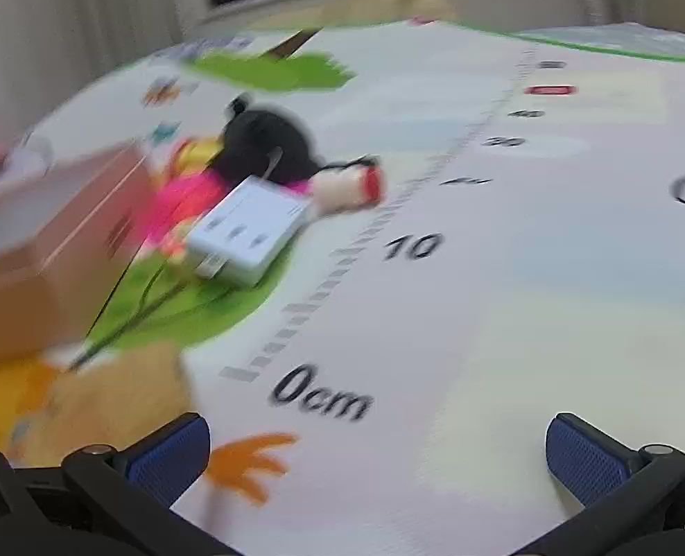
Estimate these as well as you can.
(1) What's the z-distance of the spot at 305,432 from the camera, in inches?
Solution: 6.7 in
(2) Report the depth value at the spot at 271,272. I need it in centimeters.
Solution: 28.5 cm
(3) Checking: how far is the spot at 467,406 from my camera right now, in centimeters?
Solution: 16.2 cm
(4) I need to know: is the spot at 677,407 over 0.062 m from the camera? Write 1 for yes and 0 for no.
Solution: 1
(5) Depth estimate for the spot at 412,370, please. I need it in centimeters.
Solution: 18.5 cm
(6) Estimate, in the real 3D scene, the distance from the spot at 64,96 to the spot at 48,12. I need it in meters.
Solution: 0.384 m
